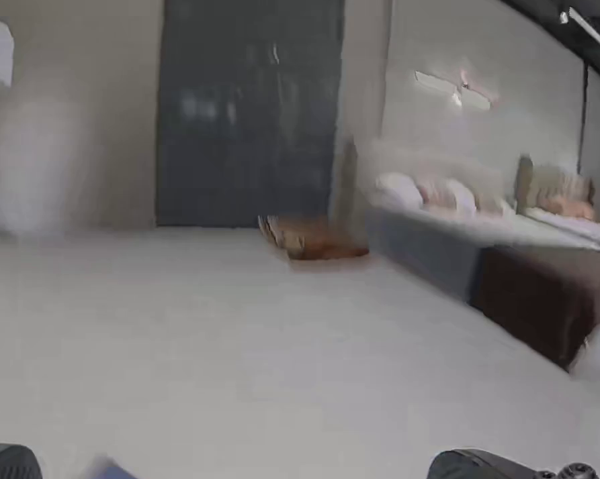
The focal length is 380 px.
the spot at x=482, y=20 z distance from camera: 3.40 meters
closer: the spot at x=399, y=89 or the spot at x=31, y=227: The spot at x=31, y=227
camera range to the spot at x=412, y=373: 0.60 meters
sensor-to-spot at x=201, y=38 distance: 2.52 meters
